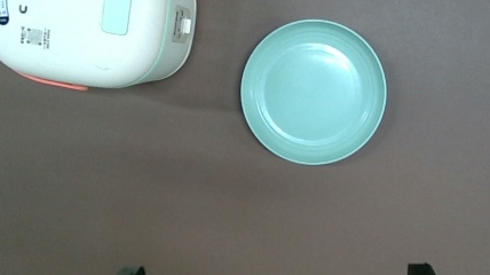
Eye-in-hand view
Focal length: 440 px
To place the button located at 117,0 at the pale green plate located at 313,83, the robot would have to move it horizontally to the right in the image.
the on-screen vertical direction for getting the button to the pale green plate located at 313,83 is down
